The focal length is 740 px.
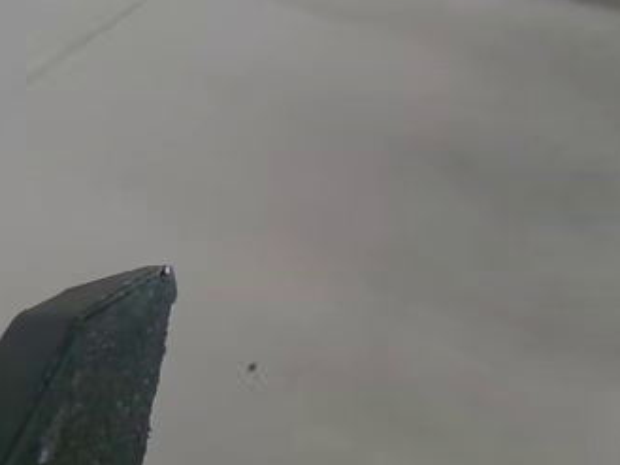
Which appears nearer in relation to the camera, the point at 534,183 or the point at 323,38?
the point at 534,183

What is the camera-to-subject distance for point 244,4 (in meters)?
0.371

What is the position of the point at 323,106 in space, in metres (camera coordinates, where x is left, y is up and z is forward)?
(-0.006, 0.052, 0.307)

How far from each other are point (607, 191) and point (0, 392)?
0.789 feet

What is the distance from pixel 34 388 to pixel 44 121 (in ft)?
0.872

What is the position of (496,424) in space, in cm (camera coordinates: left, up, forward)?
(-5.1, -5.3, 19.9)

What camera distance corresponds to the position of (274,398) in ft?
0.686

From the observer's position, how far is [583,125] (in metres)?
0.292

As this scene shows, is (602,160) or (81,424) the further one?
(602,160)

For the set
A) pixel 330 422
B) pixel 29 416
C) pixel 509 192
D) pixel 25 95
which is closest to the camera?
pixel 29 416

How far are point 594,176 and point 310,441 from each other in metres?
0.149

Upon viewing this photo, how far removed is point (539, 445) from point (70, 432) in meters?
0.155

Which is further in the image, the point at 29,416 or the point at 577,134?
the point at 577,134

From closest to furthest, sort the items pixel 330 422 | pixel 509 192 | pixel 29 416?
pixel 29 416, pixel 330 422, pixel 509 192

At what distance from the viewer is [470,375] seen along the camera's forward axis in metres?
0.211

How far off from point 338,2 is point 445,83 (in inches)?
3.35

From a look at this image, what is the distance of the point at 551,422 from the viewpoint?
0.198 metres

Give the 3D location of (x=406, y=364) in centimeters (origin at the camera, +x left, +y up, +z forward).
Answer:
(-2.8, -3.9, 21.5)

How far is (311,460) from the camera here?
19.6 centimetres

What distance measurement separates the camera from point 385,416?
204 mm

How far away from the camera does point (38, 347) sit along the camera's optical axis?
0.072 meters

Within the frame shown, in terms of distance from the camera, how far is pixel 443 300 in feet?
0.755
